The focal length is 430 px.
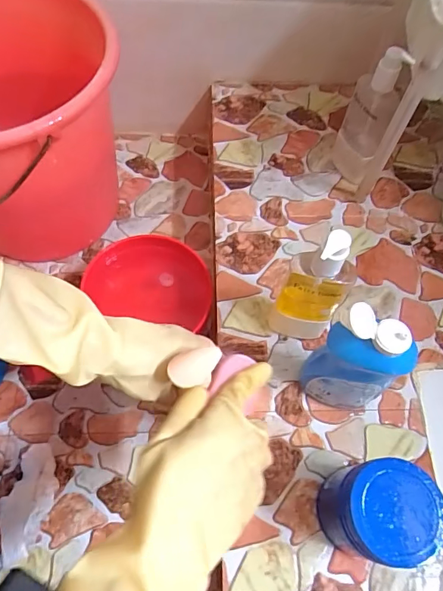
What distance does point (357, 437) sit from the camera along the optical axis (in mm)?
530

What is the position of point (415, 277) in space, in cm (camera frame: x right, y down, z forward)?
(28.9, -2.6, 64.3)

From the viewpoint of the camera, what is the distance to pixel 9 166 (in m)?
0.51

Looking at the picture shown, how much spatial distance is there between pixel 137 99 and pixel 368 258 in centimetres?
56.5

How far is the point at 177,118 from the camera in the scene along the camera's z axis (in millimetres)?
913

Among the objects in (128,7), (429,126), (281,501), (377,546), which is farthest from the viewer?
(429,126)

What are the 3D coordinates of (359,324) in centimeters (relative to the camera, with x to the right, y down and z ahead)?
(12.3, 2.6, 38.6)

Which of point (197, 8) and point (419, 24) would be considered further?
point (197, 8)

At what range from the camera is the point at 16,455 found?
613 millimetres

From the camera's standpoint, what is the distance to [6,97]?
2.476ft

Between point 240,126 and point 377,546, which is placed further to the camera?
point 240,126

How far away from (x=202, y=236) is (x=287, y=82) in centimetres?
34.0

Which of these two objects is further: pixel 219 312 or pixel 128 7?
pixel 128 7

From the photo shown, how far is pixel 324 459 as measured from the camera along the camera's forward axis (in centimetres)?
51.6

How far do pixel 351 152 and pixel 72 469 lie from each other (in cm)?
63.6

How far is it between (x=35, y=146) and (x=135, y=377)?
30.2 centimetres

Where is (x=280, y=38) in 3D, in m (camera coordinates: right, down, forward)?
(0.105, -0.457, 0.769)

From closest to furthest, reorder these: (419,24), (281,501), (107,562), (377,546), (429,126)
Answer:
(107,562), (377,546), (281,501), (419,24), (429,126)

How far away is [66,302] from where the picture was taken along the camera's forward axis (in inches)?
13.85

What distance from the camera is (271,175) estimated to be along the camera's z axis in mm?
716

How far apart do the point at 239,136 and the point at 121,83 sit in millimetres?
280

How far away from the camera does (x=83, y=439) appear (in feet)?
2.06

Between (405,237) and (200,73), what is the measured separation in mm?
497
